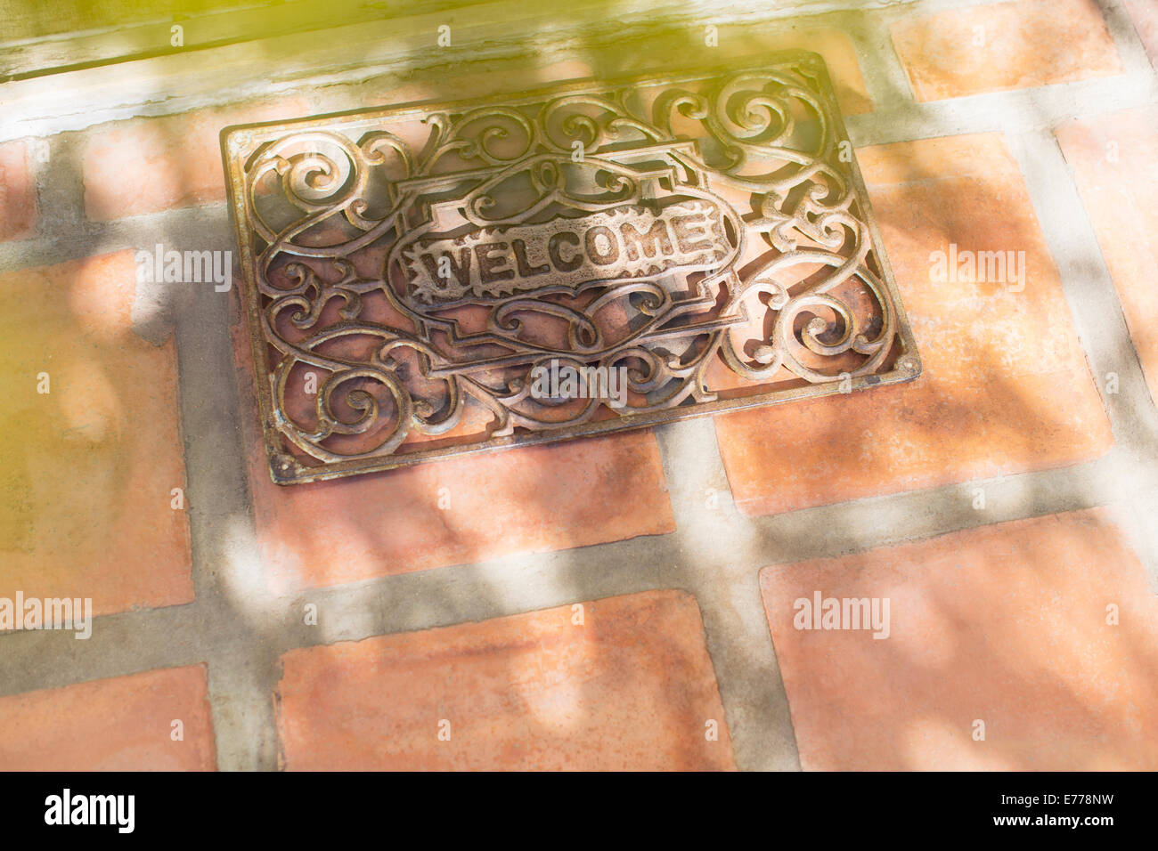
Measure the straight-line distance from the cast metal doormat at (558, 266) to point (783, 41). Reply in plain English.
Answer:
Around 0.257 m.
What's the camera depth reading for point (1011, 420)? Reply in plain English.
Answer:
Around 0.648 m.
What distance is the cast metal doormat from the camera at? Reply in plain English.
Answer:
Close to 0.646 m.
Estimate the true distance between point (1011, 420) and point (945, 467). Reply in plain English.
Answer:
Looks like 0.058 m.
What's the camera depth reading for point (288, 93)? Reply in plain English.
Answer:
It's 0.691 m away.
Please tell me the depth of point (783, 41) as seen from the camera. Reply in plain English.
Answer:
0.721 m or so.
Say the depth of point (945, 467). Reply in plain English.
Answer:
Its depth is about 0.639 m.
